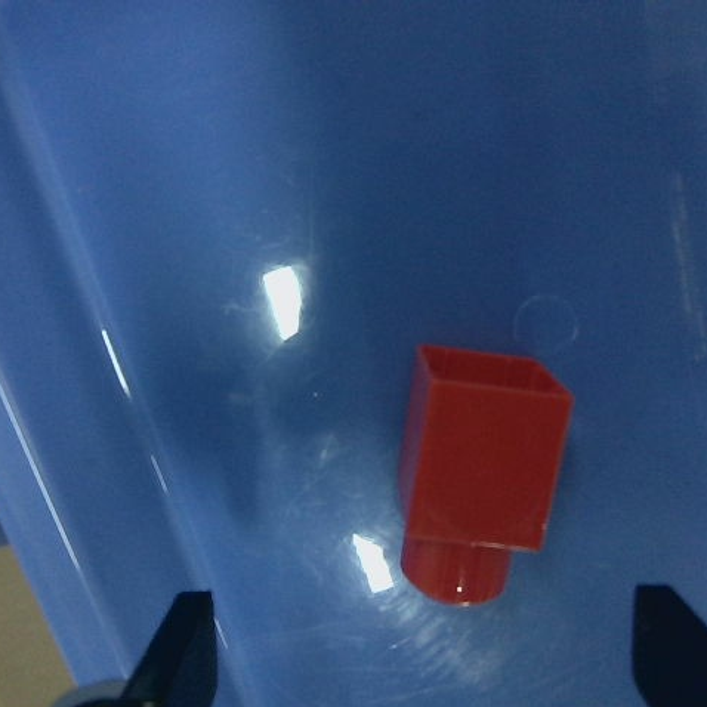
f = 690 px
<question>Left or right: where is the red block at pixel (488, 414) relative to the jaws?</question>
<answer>Right, as far as I can tell.</answer>
